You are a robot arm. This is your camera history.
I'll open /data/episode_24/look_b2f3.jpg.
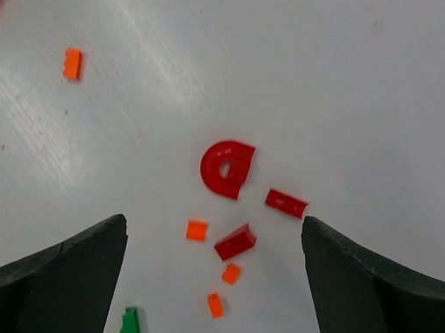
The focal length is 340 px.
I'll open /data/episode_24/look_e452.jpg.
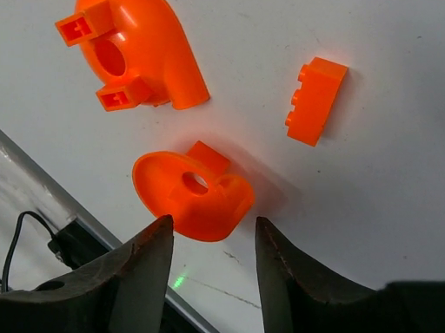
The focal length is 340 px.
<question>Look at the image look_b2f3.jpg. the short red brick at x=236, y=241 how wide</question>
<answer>Best guess: 1.8 centimetres.</answer>
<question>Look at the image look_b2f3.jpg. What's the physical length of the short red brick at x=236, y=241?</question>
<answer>I'd say 3.4 centimetres.</answer>
